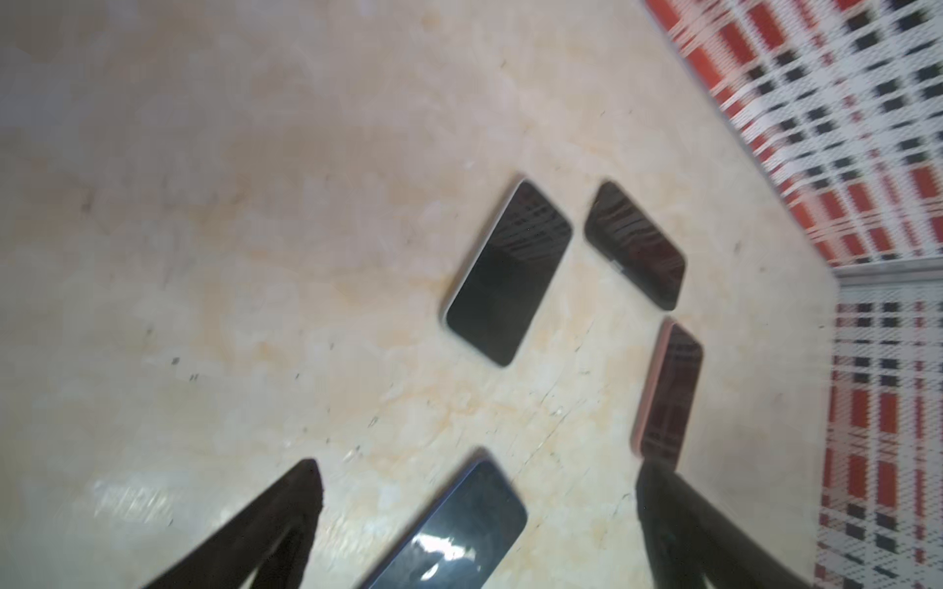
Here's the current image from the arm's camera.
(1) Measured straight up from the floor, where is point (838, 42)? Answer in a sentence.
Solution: Relative to the floor, the height of point (838, 42) is 4.4 inches.
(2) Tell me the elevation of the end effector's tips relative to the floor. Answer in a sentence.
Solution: To bring its tips level with the floor, the hand must descend 6.1 inches.
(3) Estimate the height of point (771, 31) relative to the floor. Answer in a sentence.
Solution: Relative to the floor, the height of point (771, 31) is 2.6 inches.
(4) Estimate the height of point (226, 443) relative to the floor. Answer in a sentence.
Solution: Point (226, 443) is 0.0 inches above the floor.
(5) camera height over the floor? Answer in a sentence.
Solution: The camera is 9.5 inches above the floor.
